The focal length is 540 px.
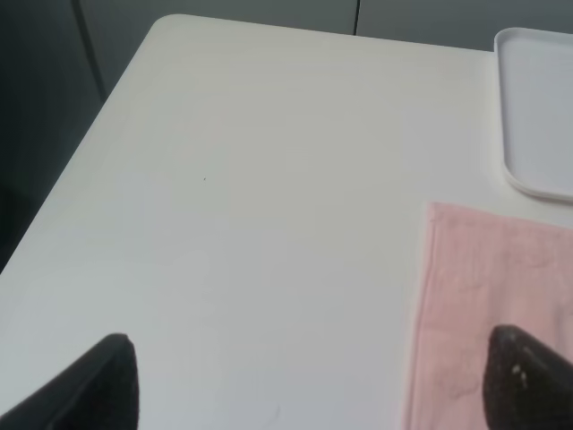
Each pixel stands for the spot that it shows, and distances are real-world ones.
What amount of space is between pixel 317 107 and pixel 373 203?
0.138 meters

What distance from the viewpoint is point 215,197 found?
482 mm

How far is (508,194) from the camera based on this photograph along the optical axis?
0.501m

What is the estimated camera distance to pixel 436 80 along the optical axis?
604 millimetres

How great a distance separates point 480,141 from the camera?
545mm

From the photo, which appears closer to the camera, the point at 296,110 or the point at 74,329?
the point at 74,329

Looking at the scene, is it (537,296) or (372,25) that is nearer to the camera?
(537,296)

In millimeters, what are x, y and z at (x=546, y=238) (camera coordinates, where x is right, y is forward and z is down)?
(223, 471, 21)

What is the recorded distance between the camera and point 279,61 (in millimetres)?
614

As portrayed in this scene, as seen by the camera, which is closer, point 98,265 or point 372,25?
point 98,265

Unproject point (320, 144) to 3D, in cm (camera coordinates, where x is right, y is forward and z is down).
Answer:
(3.4, 53.2, -6.8)

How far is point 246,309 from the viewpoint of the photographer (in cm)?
41.2

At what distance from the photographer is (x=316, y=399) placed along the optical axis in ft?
1.217

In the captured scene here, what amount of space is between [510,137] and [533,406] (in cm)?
50.3

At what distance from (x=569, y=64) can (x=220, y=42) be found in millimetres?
403

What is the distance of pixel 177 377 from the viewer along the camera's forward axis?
1.235 feet

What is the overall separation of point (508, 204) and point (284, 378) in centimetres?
26.1
